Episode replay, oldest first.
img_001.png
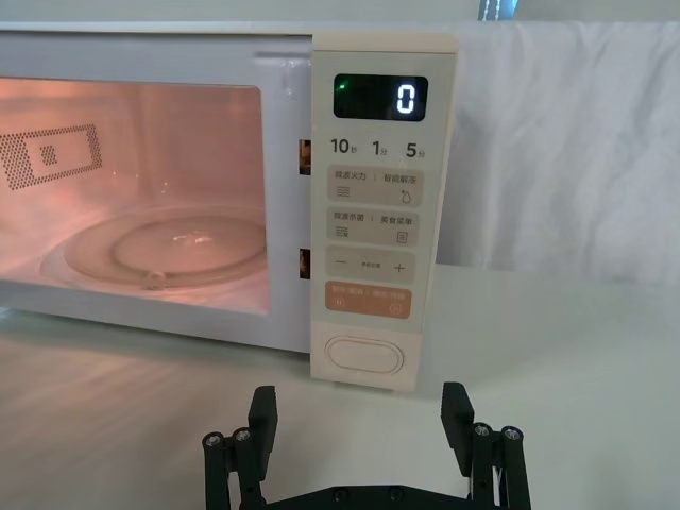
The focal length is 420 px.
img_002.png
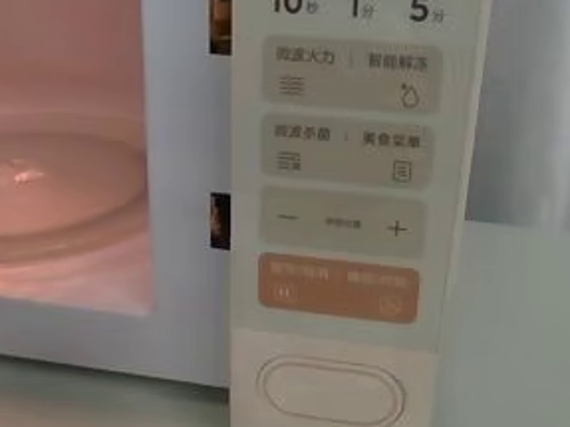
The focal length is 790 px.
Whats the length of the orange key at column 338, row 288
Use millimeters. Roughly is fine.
59 millimeters end to end.
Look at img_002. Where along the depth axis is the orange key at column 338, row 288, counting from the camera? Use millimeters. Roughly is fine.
Roughly 286 millimeters.
